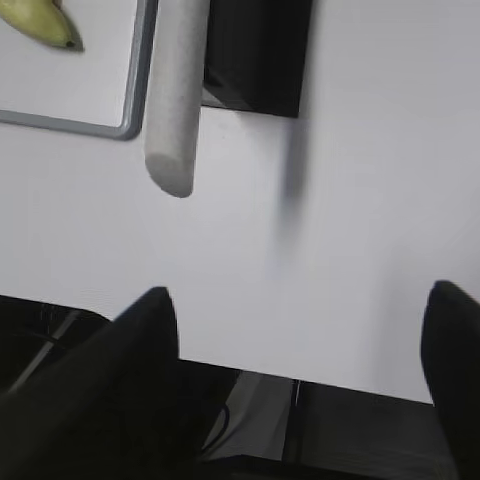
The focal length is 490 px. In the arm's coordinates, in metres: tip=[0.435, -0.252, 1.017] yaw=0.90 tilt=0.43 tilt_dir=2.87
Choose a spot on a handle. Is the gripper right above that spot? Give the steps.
Handle: pixel (175, 99)
Spot straight below the gripper: (352, 246)
Gap right in the image ≈ -0.067 m
Gap up in the image ≈ 0.075 m
Image right, in the arm's axes = (cos(yaw), sin(yaw)) = (cos(0.90), sin(0.90)) = (0.622, 0.783)
Image up, in the arm's axes = (-sin(yaw), cos(yaw)) = (-0.783, 0.622)
Move = gap right × image right + gap up × image up = -0.067 × (0.622, 0.783) + 0.075 × (-0.783, 0.622) = (-0.100, -0.006) m
New position = tip + move = (0.435, -0.252) + (-0.100, -0.006) = (0.335, -0.258) m
Length of the move = √((-0.100)² + (-0.006)²) = 0.100 m
Lined up (within 0.02 m)? 0.100 ≥ 0.02, so no
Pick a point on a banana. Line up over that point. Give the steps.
Banana: pixel (37, 19)
Spot straight below the gripper: (352, 246)
Gap right in the image ≈ -0.207 m
Gap up in the image ≈ 0.153 m
Image right, in the arm's axes = (cos(yaw), sin(yaw)) = (cos(0.90), sin(0.90)) = (0.622, 0.783)
Image up, in the arm's axes = (-sin(yaw), cos(yaw)) = (-0.783, 0.622)
Move = gap right × image right + gap up × image up = -0.207 × (0.622, 0.783) + 0.153 × (-0.783, 0.622) = (-0.249, -0.067) m
New position = tip + move = (0.435, -0.252) + (-0.249, -0.067) = (0.186, -0.319) m
Length of the move = √((-0.249)² + (-0.067)²) = 0.258 m
Lined up before the move (within 0.02 m)? 0.258 ≥ 0.02, so no
